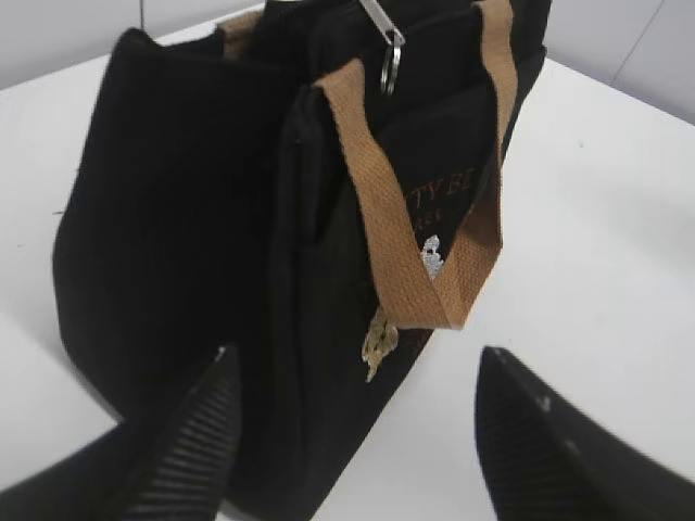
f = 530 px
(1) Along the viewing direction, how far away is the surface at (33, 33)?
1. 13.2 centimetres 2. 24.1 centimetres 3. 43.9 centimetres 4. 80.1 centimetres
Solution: 3
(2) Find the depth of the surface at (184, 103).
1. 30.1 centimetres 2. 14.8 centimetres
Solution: 2
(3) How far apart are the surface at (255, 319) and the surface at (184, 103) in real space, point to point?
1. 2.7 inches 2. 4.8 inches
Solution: 1
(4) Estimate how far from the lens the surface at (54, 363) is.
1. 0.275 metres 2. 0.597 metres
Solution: 1
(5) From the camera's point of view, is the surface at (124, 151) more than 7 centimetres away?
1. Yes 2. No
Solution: 1
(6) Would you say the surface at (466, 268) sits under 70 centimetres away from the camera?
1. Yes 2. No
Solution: 1
